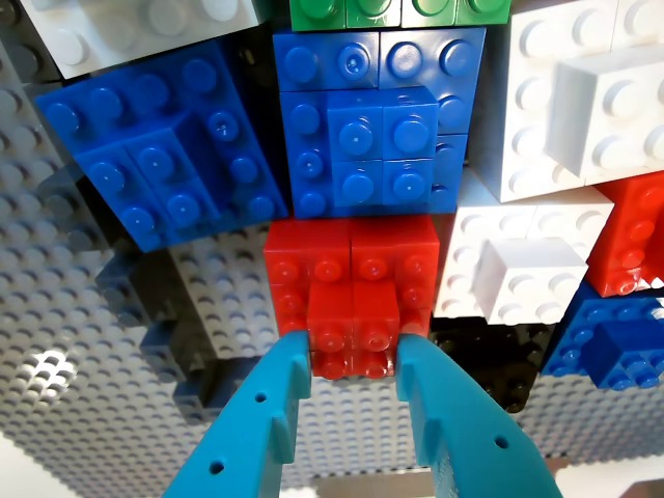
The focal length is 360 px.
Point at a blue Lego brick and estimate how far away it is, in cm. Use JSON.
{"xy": [314, 61], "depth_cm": 5.4}
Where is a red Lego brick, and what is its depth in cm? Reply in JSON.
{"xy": [616, 270], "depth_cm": 7.9}
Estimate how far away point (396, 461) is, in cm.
17.4
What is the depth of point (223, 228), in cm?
7.0
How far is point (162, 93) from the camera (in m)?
0.055
